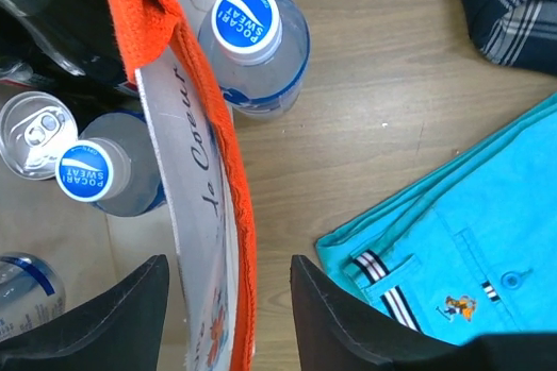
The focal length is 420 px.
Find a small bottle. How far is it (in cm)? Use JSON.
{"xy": [108, 170], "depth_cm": 19.5}
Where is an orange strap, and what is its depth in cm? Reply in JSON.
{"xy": [150, 21], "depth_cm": 13.7}
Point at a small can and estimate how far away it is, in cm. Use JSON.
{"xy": [13, 293], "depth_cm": 22.7}
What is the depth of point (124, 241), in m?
0.415
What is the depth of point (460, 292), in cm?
37.0
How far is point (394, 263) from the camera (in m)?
0.355
